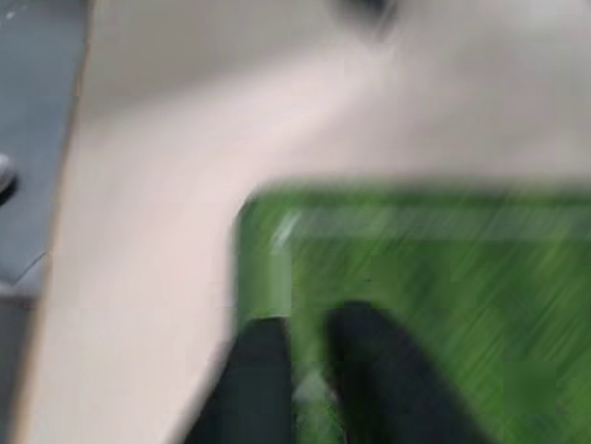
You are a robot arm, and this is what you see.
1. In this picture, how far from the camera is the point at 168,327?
around 0.166 metres
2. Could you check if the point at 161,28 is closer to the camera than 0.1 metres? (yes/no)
no
